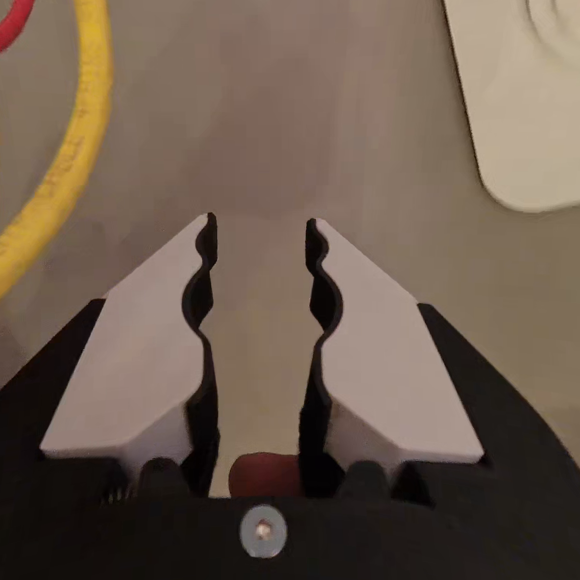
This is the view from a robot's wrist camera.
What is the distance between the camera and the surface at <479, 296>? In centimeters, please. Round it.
25
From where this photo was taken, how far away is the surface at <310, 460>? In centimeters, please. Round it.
26
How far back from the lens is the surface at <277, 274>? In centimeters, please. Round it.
26
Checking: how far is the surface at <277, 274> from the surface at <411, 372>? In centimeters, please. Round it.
18
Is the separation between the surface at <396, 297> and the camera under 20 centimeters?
yes
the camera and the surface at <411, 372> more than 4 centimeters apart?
yes
